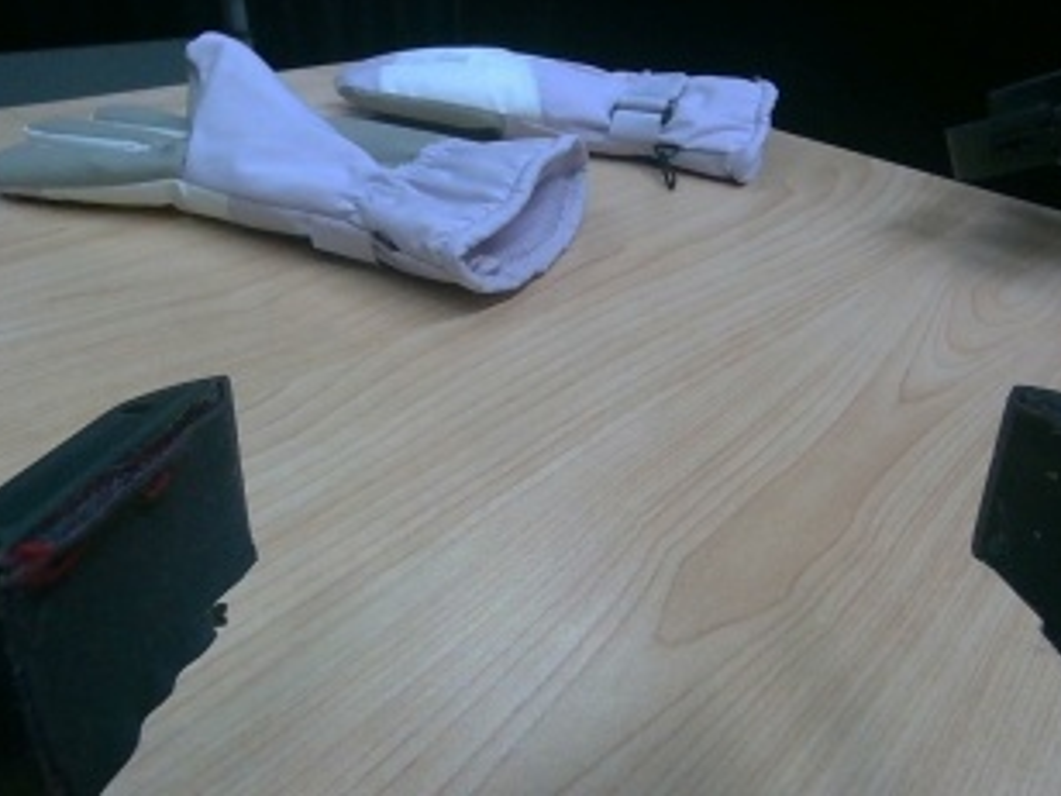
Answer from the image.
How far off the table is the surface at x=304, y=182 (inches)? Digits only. 1.2
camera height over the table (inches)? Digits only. 5.2
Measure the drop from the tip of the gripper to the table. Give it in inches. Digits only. 2.4
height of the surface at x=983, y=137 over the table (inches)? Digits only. 2.0
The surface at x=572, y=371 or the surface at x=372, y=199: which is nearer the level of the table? surface at x=572, y=371
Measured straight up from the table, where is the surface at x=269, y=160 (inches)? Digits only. 1.3
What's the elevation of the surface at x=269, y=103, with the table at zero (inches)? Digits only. 1.8
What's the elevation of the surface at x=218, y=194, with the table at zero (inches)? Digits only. 0.8
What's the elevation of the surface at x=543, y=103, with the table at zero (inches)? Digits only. 1.1
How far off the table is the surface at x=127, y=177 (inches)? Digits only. 0.7
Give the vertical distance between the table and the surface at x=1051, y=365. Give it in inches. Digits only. 0.0
